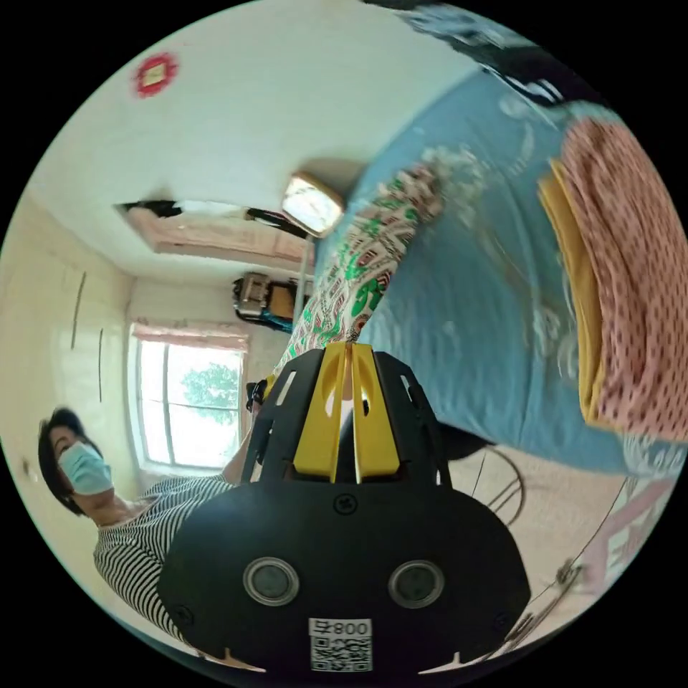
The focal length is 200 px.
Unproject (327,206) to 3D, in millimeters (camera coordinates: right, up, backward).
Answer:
(-91, 690, -824)

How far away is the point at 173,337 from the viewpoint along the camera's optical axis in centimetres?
224.4

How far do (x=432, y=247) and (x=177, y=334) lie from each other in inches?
126.84

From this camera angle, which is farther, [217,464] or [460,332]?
[217,464]

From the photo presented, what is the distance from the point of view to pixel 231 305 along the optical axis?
2563mm

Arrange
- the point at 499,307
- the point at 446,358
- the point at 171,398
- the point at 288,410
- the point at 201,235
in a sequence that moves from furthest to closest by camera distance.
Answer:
1. the point at 171,398
2. the point at 201,235
3. the point at 446,358
4. the point at 499,307
5. the point at 288,410

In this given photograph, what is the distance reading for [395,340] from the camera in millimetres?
436

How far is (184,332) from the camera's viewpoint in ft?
7.494

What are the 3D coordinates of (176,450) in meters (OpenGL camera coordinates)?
(-2.988, -1.742, -2.519)

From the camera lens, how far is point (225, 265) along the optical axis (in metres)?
1.846

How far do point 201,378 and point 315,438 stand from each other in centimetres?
346.6

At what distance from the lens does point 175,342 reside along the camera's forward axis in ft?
7.391

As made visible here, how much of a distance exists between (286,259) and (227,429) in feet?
9.315

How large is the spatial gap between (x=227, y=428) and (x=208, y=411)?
436 millimetres

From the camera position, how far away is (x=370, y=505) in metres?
0.044

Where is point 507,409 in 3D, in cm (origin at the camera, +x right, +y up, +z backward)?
(20.7, -7.5, -20.4)

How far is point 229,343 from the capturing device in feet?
8.455

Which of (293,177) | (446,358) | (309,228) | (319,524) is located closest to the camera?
(319,524)

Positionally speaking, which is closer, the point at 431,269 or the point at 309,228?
the point at 431,269

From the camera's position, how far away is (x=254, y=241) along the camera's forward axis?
150.9cm

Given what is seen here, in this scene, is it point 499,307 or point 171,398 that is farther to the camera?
point 171,398

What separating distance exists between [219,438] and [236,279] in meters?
2.608

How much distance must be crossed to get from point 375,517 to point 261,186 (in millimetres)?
1257
